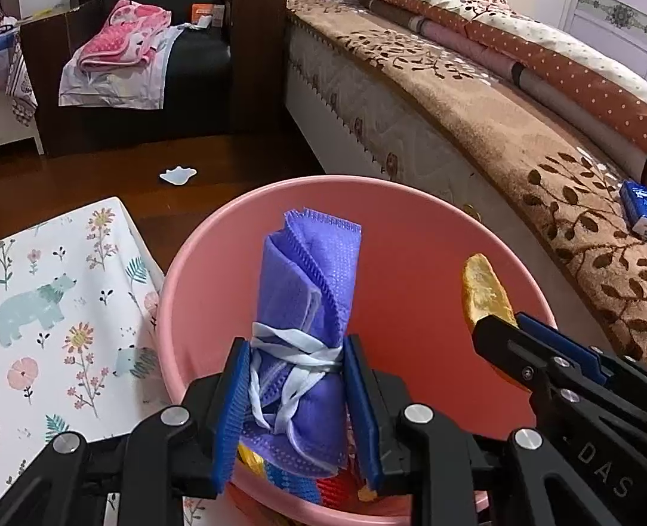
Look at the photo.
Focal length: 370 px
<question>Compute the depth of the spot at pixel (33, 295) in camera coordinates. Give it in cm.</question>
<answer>18.6 centimetres</answer>
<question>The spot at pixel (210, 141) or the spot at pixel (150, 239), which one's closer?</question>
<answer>The spot at pixel (150, 239)</answer>
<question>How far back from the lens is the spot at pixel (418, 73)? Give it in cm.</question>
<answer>58.1 centimetres</answer>
